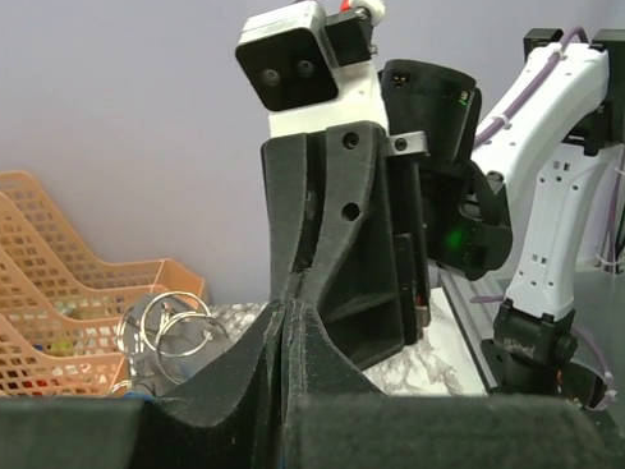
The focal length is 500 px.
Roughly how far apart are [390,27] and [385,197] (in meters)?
0.58

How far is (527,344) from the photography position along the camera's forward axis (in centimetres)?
58.2

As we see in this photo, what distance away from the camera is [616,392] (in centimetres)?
64.3

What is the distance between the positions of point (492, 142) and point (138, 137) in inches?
22.65

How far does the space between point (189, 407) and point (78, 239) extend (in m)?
0.86

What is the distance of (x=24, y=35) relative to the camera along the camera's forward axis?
71.4 cm

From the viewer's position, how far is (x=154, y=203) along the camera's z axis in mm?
841

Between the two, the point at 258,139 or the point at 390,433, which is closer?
the point at 390,433

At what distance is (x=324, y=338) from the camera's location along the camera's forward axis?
11.0cm

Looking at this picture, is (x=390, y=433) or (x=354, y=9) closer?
(x=390, y=433)

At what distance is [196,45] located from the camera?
2.379 feet

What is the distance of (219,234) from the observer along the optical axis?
869 mm

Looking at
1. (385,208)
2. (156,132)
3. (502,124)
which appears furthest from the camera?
(156,132)

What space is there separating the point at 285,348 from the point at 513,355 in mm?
597

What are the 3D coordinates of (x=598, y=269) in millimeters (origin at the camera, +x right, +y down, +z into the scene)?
(515, 62, 892)

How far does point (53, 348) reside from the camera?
75.8cm

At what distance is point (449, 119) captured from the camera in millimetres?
292

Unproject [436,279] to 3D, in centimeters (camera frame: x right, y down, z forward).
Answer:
(22.6, 8.2, 91.1)

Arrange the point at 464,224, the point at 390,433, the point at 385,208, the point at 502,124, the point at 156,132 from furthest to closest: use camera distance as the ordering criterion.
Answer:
the point at 156,132 > the point at 502,124 > the point at 464,224 > the point at 385,208 > the point at 390,433

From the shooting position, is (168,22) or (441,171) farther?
(168,22)

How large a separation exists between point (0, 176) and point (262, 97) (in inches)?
28.14

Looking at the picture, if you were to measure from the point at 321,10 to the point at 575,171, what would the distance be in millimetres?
386

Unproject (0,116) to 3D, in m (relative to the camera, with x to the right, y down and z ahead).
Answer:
(-0.479, -0.180, 0.768)
